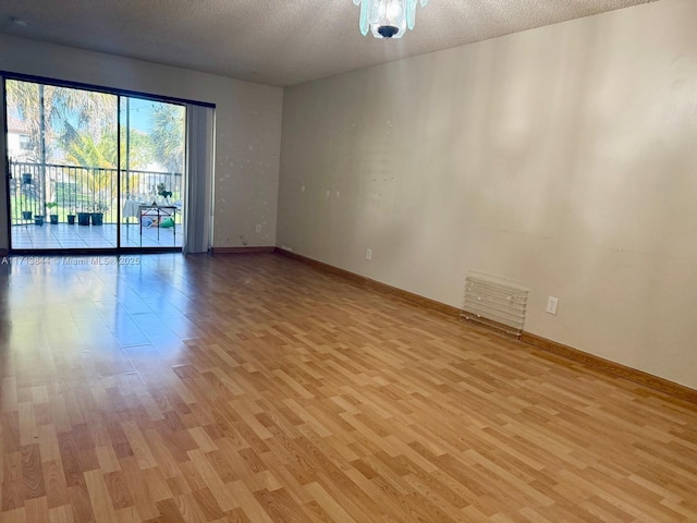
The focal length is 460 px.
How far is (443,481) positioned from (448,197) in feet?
9.43

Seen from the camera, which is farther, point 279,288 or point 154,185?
point 154,185

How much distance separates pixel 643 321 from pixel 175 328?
3171 mm

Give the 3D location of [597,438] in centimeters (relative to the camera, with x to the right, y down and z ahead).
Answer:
(121, 86, 222)

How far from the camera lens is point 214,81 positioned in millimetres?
6113

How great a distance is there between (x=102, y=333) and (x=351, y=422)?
1917 mm

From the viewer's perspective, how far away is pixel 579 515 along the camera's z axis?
1655mm

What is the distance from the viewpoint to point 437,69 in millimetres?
4281

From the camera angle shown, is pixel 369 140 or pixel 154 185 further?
pixel 154 185

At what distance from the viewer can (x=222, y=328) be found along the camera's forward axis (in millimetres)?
3389

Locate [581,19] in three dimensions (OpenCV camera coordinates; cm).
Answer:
(163, -170, 321)

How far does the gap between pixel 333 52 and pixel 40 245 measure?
174 inches

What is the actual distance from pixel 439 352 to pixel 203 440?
1818mm

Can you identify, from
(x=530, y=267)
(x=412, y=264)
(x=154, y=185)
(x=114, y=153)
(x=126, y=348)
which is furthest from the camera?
(x=154, y=185)

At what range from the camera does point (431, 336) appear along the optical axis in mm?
3602

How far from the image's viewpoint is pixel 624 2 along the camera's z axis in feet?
9.48

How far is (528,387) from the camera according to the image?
2771 millimetres

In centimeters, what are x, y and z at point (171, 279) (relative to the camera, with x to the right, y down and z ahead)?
(-185, 19, 477)

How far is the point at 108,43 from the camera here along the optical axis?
4855 millimetres

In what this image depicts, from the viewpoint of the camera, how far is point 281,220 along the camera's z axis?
6.82 m

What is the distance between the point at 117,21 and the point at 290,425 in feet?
12.9

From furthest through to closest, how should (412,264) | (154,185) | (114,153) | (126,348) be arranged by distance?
(154,185)
(114,153)
(412,264)
(126,348)

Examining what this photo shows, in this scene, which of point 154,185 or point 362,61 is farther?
point 154,185
